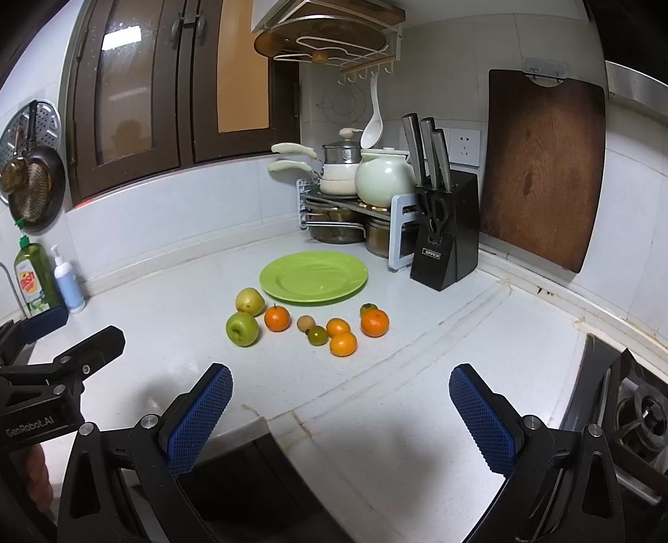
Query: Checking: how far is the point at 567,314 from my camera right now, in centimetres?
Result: 39.0 centimetres.
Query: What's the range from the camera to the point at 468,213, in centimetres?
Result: 45.4 centimetres.
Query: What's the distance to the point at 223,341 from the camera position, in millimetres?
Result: 383 millimetres.
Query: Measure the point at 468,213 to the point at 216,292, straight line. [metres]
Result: 0.533 metres.
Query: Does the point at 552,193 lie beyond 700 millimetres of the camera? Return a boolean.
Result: False
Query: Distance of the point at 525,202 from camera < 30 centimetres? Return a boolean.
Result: False
